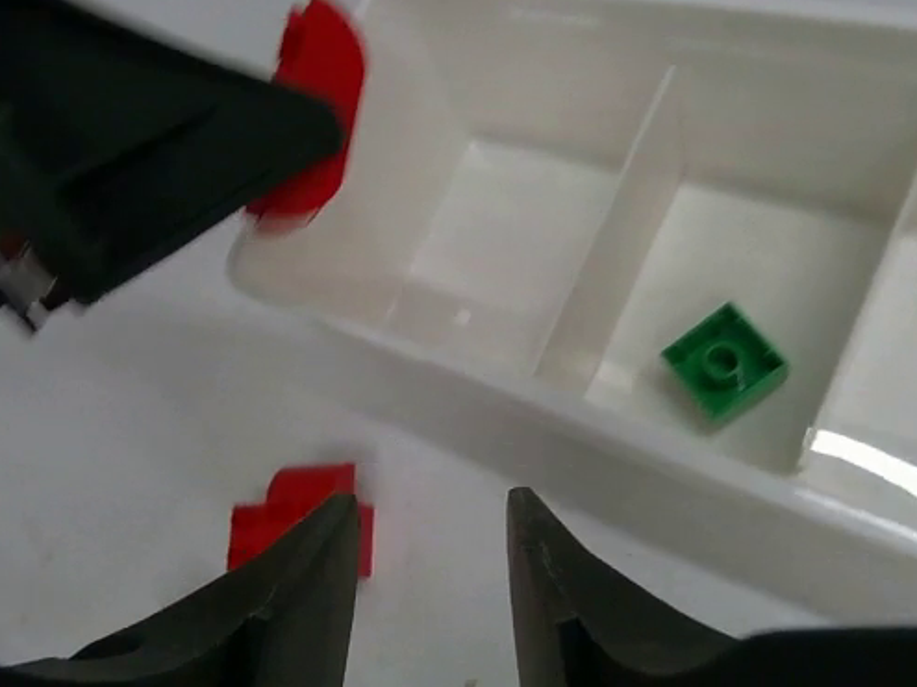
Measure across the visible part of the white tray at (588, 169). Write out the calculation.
Physical size ~ 18.4 cm
Edges: (630, 529), (676, 1)
Apparent size = sqrt((676 - 630)**2 + (529 - 1)**2) = 530 px
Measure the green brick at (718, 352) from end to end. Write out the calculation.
Physical size ~ 3.5 cm
Edges: (697, 324), (756, 402)
Apparent size = sqrt((756 - 697)**2 + (402 - 324)**2) = 98 px
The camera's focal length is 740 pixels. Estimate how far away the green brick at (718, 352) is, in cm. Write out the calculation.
Depth = focal length * physical size / apparent size = 740 * 3.5 / 98 = 26.4 cm
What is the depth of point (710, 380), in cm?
26.6
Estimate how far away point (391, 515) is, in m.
0.32
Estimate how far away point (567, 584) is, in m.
0.09
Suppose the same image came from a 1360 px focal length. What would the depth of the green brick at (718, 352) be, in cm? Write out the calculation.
Depth = focal length * physical size / apparent size = 1360 * 3.5 / 98 = 48.6 cm
